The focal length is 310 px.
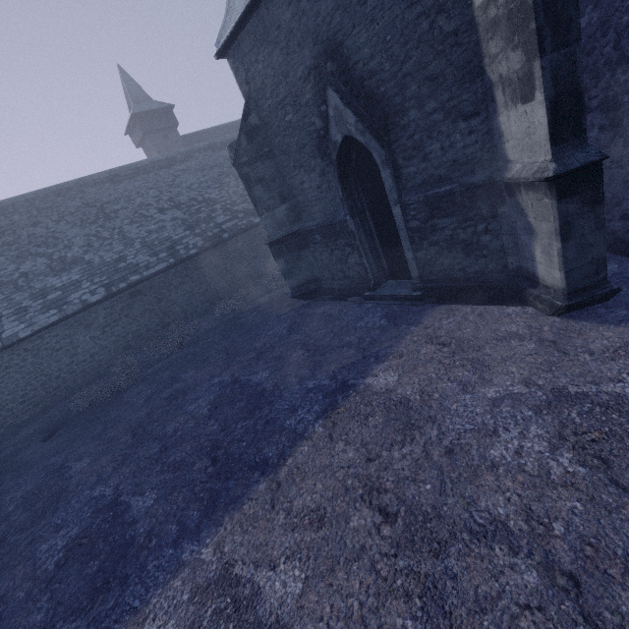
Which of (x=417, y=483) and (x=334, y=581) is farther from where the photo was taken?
(x=417, y=483)

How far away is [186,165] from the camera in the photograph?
68.6 ft

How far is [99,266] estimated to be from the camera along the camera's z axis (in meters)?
14.8

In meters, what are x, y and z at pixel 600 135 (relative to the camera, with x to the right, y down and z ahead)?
(5.12, -3.21, 5.64)

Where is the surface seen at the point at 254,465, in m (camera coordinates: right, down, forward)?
(-0.99, 2.47, 5.14)

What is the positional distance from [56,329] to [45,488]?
8185 millimetres

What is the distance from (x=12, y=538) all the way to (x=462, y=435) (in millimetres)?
8408

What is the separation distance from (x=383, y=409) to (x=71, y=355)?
14.2 m

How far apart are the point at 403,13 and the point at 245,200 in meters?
15.1

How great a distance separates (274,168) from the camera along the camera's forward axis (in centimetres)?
968

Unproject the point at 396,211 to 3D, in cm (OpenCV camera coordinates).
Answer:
(191, -238, 730)

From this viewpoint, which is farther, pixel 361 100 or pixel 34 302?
pixel 34 302

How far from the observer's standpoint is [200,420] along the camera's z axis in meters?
7.09

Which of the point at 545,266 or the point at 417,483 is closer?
the point at 417,483

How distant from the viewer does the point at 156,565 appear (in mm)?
4215

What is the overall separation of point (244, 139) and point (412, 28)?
18.0ft

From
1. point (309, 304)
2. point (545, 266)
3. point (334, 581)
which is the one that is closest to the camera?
point (334, 581)

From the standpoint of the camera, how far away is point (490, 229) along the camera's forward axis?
6.03 meters

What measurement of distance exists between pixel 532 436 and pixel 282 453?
3.49 m

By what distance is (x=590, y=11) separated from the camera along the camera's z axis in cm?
501

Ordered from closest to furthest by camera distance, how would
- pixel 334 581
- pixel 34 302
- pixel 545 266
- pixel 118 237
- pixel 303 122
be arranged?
pixel 334 581 → pixel 545 266 → pixel 303 122 → pixel 34 302 → pixel 118 237

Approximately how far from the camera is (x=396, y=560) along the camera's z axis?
3154 mm

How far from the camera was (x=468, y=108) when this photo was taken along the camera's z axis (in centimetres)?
548
